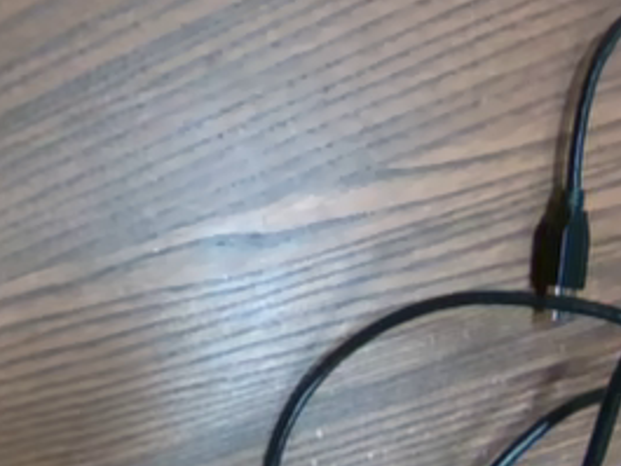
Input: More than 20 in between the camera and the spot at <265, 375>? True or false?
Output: False.
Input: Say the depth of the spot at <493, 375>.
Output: 29.0 cm.
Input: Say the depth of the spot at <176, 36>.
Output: 28.5 cm.
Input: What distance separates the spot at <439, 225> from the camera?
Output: 29.5 cm.
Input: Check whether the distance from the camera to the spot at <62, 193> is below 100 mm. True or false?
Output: False.
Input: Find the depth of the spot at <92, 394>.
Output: 25.8 cm.
